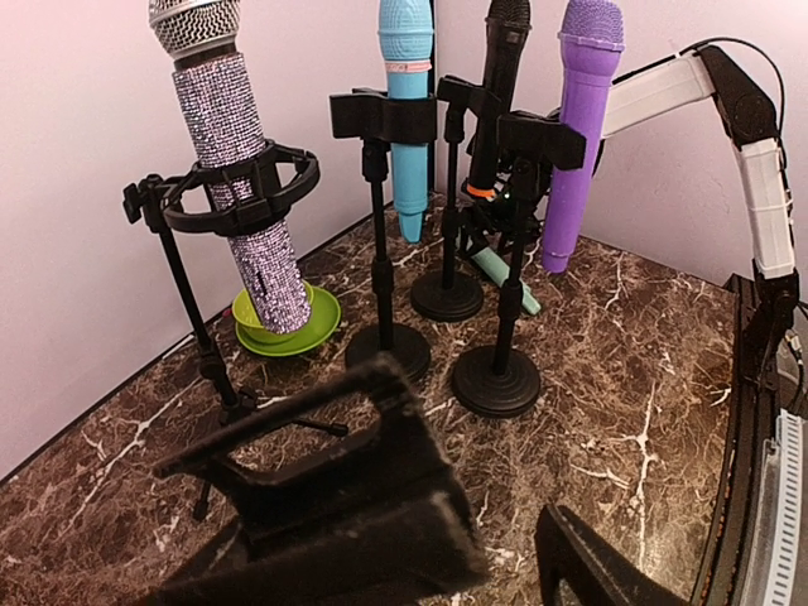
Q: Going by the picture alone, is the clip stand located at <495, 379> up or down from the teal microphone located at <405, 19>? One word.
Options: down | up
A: down
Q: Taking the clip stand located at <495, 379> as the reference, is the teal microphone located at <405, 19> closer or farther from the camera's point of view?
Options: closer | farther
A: closer
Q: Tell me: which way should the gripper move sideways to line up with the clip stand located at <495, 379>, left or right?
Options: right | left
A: right
